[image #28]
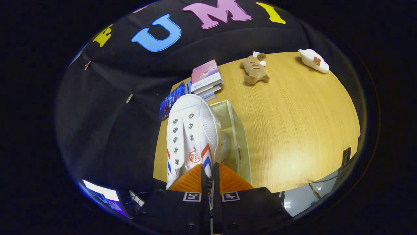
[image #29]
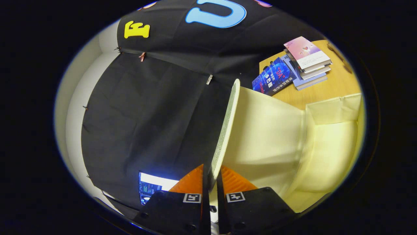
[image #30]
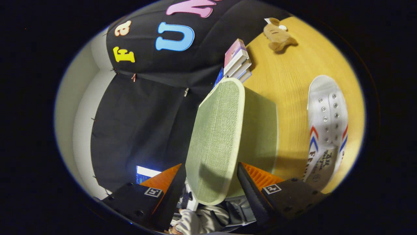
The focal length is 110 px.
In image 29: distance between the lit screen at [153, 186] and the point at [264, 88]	1.029 meters.
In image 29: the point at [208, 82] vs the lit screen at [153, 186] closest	The lit screen at [153, 186].
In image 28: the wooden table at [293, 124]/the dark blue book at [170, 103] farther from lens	The dark blue book.
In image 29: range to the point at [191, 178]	0.100 meters.
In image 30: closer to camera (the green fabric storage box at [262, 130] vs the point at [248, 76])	The green fabric storage box at [262, 130].
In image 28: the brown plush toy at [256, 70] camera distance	0.407 meters.
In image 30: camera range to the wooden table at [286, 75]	0.235 meters.
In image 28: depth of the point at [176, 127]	0.160 meters.
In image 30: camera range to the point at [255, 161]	0.190 meters.
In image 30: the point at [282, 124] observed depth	0.240 meters.
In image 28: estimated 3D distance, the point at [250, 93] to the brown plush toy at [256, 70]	0.130 meters.
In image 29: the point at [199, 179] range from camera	0.097 meters.
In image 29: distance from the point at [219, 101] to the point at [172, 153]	0.627 meters.
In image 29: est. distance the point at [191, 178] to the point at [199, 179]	0.009 meters.
